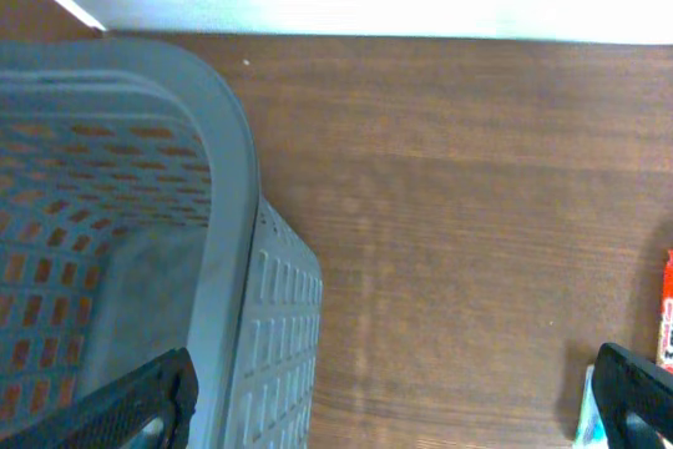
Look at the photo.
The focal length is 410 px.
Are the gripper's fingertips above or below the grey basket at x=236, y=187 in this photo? Below
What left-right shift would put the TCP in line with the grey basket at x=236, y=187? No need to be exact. Left by 61 mm
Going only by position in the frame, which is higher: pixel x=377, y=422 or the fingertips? The fingertips
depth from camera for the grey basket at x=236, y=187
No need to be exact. Approximately 154 mm
